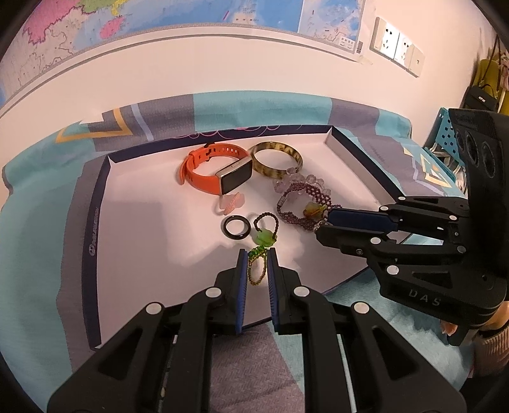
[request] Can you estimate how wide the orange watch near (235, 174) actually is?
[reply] 2.7 inches
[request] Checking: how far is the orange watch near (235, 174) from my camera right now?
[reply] 6.9 inches
